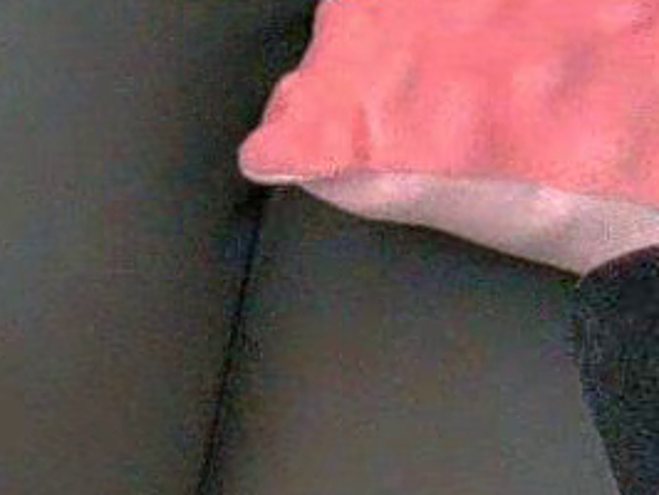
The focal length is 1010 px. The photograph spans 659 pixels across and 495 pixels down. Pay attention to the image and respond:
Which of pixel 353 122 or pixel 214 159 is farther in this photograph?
pixel 214 159

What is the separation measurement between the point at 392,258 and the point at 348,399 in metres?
0.039

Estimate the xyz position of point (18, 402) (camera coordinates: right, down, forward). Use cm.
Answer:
(-7.0, 3.5, 22.0)

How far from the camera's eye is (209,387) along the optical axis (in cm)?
27.4

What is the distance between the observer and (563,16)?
0.732 feet

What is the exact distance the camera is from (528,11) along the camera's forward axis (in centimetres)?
22.8

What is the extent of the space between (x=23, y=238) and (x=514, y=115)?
112mm

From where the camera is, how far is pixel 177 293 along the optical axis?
0.882ft

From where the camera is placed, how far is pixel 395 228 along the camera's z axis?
27.1cm

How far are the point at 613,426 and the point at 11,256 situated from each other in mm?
159

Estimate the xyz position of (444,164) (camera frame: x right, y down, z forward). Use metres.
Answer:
(0.024, -0.018, 0.219)

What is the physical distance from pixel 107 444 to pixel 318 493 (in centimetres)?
5.3

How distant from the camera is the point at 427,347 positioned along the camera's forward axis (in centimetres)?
25.4

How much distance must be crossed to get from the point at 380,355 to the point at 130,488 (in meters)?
0.071

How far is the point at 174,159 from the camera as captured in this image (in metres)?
0.276

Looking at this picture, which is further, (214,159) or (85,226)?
(214,159)

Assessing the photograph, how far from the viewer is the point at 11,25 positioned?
237 mm

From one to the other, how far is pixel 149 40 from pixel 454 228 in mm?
101

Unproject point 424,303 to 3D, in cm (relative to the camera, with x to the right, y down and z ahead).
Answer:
(2.3, 1.4, 25.9)

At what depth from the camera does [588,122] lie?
209 millimetres
